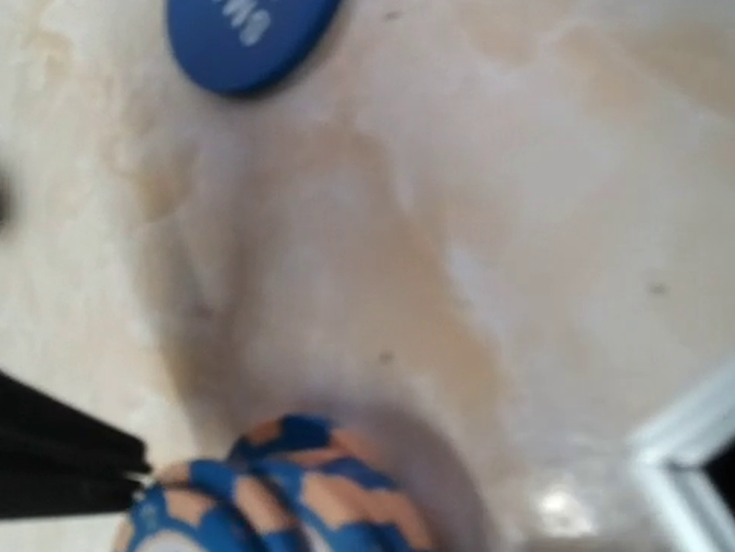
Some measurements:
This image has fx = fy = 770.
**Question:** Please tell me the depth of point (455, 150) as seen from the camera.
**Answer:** 11.0 centimeters.

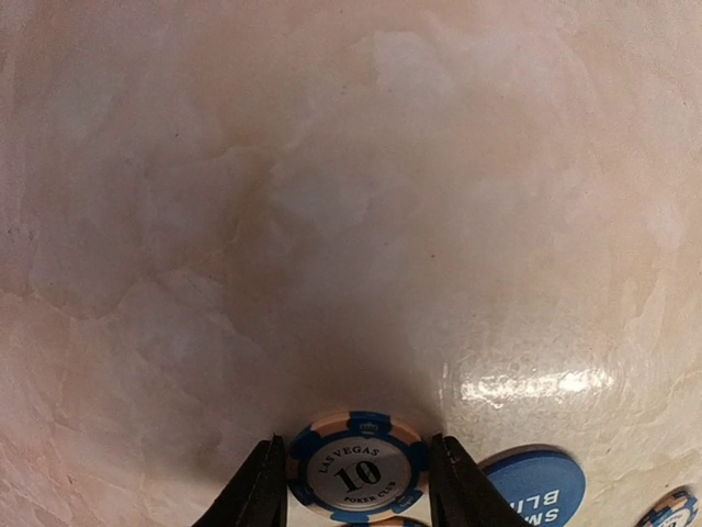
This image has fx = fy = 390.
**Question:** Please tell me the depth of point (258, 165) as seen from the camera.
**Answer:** 8.1 centimeters.

